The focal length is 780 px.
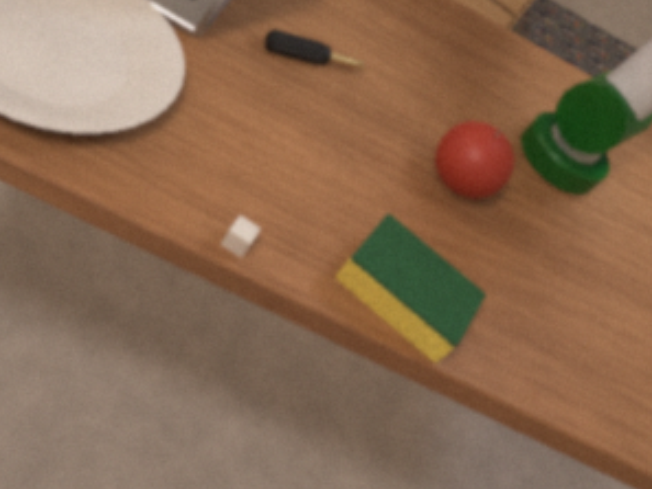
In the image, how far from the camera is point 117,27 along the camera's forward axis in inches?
28.38

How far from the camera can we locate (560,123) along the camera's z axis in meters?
0.870

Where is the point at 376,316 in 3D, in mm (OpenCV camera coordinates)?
(42, 61, 671)

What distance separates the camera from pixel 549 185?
0.904m

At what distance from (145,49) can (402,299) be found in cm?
33.4

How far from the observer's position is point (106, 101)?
664 mm

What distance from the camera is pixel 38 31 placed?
2.220ft

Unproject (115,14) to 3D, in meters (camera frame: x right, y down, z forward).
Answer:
(-0.203, -0.222, 0.725)

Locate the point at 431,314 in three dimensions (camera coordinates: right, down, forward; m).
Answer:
(0.086, 0.057, 0.651)

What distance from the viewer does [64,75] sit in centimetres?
66.1

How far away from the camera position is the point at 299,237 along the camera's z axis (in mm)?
683

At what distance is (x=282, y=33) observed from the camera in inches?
31.56

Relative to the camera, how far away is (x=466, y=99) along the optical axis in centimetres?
93.2
